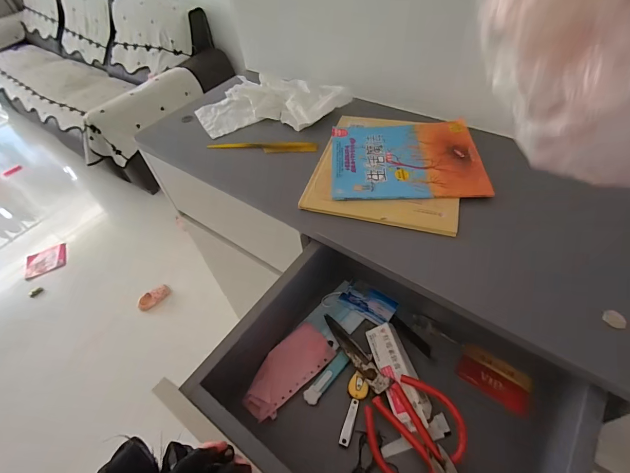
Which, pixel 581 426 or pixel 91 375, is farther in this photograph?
pixel 91 375

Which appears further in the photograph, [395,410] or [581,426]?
[395,410]

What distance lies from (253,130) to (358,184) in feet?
0.888

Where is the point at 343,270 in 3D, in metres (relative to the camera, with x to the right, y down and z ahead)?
(0.047, 0.057, 0.546)

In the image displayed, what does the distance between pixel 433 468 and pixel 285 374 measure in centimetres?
20.7

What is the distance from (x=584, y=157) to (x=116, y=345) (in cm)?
219.5

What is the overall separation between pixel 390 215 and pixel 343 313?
0.559ft

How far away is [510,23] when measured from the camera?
0.237 metres

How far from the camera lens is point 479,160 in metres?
0.497

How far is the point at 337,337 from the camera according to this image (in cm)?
47.0

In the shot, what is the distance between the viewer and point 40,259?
1786 mm

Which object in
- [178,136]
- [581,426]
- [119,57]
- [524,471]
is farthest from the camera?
[119,57]

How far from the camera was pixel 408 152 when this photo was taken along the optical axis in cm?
52.9

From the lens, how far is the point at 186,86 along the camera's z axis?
1957 mm

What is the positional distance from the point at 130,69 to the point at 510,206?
2670 mm

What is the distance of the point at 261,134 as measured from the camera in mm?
623

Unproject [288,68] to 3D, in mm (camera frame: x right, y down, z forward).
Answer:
(-67, -417, 808)

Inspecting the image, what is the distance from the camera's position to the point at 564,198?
1.307ft

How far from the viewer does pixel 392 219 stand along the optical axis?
0.451 m

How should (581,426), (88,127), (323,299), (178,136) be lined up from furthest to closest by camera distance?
(88,127)
(178,136)
(323,299)
(581,426)

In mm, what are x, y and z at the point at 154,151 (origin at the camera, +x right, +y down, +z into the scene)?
(-450, -238, 917)

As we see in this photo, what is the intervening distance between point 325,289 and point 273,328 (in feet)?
0.376

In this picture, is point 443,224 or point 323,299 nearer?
point 443,224
